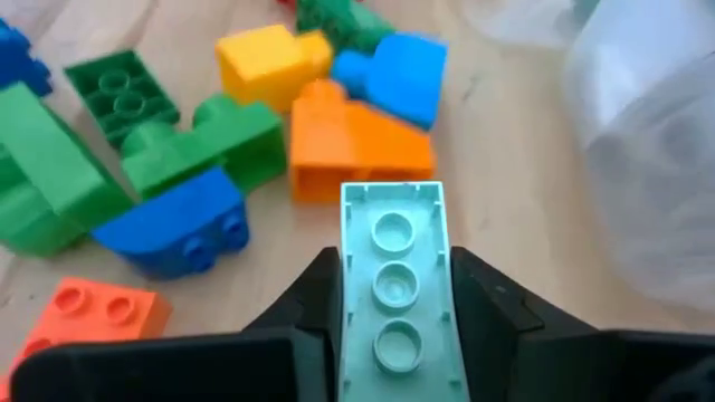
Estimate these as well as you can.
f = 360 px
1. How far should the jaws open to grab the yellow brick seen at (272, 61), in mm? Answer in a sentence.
The real-world width of the yellow brick seen at (272, 61) is close to 58 mm.
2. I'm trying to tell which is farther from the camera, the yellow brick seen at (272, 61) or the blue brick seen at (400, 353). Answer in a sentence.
When the yellow brick seen at (272, 61) and the blue brick seen at (400, 353) are compared by camera distance, the farther is the yellow brick.
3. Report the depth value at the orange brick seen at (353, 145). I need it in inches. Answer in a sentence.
The distance from the camera to the orange brick seen at (353, 145) is 6.3 in.
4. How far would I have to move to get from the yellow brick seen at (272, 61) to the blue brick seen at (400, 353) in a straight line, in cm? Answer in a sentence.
The yellow brick seen at (272, 61) and the blue brick seen at (400, 353) are 14.6 cm apart.
